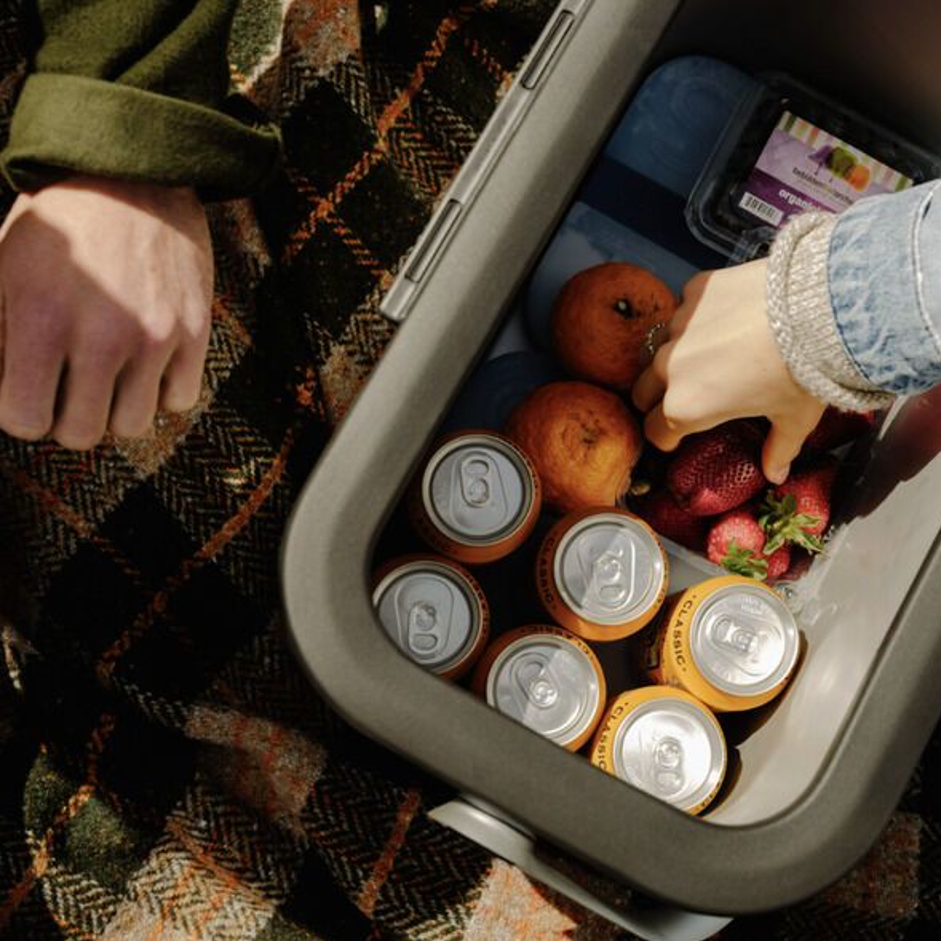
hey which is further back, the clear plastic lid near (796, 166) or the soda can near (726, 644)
The clear plastic lid.
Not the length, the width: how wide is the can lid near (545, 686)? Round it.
2 inches.
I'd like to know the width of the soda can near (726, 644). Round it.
3 inches.
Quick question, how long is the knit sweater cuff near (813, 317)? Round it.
4 inches.
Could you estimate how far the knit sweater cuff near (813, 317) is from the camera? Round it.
26 inches.
